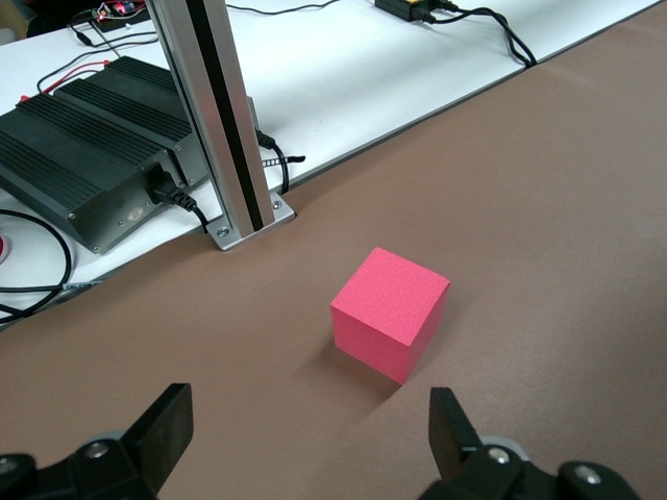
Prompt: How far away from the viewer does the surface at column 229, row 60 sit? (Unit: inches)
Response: approximately 10.7 in

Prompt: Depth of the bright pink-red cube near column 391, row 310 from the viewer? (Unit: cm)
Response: approximately 26.5 cm

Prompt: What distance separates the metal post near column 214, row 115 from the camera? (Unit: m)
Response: approximately 0.289 m

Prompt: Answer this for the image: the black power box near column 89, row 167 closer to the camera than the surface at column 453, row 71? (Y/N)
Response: Y

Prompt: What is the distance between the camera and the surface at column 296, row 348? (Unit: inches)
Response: approximately 12.5 in

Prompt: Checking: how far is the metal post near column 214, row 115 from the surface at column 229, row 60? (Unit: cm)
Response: approximately 3.9 cm

